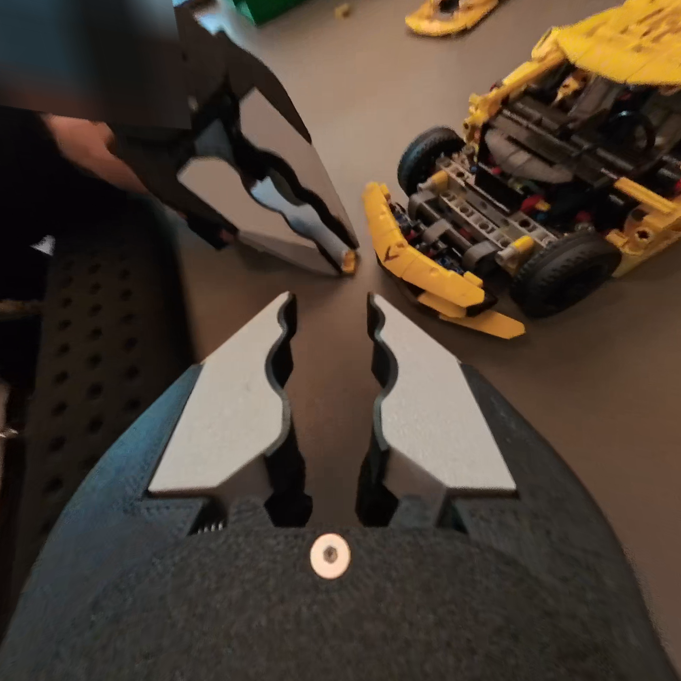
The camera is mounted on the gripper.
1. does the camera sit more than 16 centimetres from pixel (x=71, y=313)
Yes.
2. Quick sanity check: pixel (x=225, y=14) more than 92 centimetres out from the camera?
No.
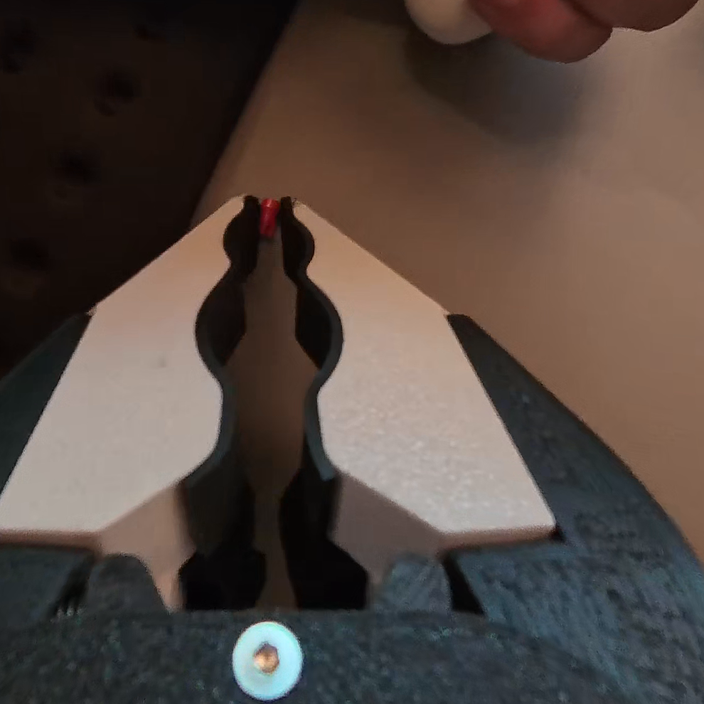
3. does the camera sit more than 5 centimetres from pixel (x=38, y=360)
Yes.
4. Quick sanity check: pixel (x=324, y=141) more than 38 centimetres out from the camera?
No.
